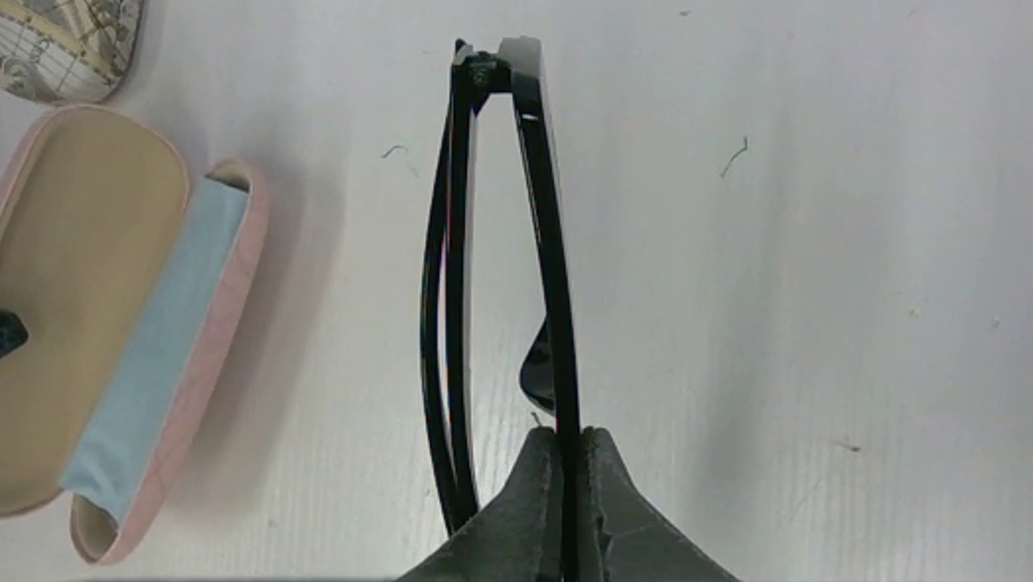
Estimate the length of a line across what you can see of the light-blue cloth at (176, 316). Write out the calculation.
Actual span ≈ 13.4 cm
Edges: (91, 501), (236, 190)
Span in the image = √((236 - 91)² + (501 - 190)²) = 343 px
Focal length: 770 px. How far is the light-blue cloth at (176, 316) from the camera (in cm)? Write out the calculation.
Depth = focal length · actual span / span in the image = 770 · 13.4 / 343 = 30.1 cm
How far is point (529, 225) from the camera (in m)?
0.295
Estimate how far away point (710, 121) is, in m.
0.282
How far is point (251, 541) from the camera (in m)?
0.315
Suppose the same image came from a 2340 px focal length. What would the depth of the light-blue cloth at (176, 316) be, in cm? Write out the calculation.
Depth = focal length · actual span / span in the image = 2340 · 13.4 / 343 = 91.4 cm
